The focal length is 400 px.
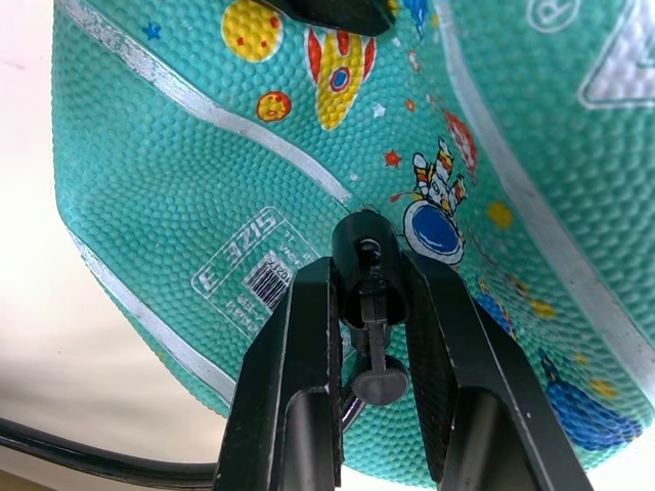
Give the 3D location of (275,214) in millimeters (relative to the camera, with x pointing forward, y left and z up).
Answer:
(114, 14, 8)

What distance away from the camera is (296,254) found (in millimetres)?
115

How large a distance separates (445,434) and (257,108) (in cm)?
8.3

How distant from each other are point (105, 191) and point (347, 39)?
2.82 inches

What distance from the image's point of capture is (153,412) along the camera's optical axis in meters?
0.162

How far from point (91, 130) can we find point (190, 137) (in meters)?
0.024

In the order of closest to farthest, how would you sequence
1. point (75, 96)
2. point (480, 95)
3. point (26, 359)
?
point (480, 95), point (75, 96), point (26, 359)

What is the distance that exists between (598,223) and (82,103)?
0.111m

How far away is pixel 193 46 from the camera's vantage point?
90 millimetres

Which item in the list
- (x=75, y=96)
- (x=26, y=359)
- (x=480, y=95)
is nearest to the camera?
(x=480, y=95)

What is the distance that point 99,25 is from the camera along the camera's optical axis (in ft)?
0.287

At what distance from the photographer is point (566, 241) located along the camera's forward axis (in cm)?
6.7

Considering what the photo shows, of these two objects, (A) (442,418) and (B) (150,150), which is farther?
(B) (150,150)

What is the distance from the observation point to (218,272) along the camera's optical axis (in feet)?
0.357

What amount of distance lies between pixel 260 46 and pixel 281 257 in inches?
2.12

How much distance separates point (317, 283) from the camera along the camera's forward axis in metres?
0.083

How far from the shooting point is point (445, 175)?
9.9 cm

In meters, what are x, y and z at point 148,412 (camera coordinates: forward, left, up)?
(0.161, 0.071, -0.068)

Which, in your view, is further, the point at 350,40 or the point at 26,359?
the point at 26,359

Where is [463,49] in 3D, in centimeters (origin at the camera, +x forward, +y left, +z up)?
(6.6, -2.3, 3.2)

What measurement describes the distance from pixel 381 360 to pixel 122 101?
0.085 meters

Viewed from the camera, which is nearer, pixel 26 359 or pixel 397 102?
pixel 397 102

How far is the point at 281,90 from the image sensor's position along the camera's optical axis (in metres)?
0.101
